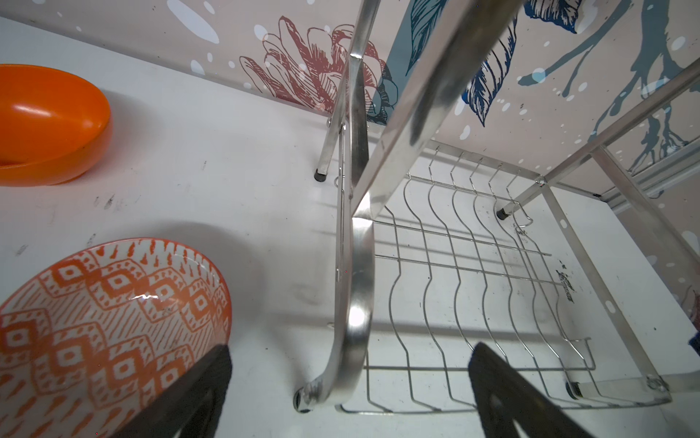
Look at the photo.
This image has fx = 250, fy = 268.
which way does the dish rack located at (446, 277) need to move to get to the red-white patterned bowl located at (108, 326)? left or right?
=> left
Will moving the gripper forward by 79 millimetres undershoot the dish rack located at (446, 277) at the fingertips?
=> yes
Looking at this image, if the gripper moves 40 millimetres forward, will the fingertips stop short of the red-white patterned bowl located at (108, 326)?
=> yes
